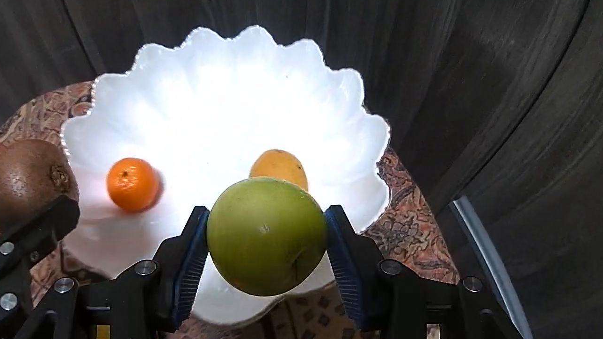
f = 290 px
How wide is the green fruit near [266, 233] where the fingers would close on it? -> Approximately 4.4 centimeters.
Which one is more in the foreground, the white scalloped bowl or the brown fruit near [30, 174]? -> That's the brown fruit.
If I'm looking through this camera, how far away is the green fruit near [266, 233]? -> 9.2 centimeters from the camera.
